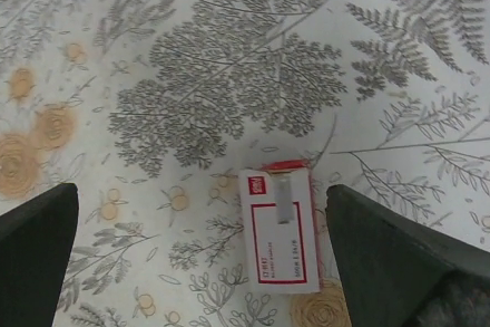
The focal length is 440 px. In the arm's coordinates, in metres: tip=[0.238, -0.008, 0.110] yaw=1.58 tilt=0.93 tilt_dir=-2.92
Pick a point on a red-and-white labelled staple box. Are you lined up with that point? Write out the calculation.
Red-and-white labelled staple box: at (277, 195)
Where the gripper would land if lowered vertically: (248, 181)
Gap right in the image ≈ 0.016 m
Gap up in the image ≈ -0.007 m
Image right, in the arm's axes = (cos(yaw), sin(yaw)) = (cos(1.58), sin(1.58)) = (-0.009, 1.000)
Image up, in the arm's axes = (-sin(yaw), cos(yaw)) = (-1.000, -0.009)
Move = gap right · image right + gap up · image up = 0.016 · (-0.009, 1.000) + (-0.007) · (-1.000, -0.009) = (0.007, 0.016) m
Goal = tip + move = (0.238, -0.008) + (0.007, 0.016) = (0.245, 0.008) m
Length of the move = √(0.007² + 0.016²) = 0.017 m
Lined up (within 0.02 m)? 0.017 < 0.02, so yes
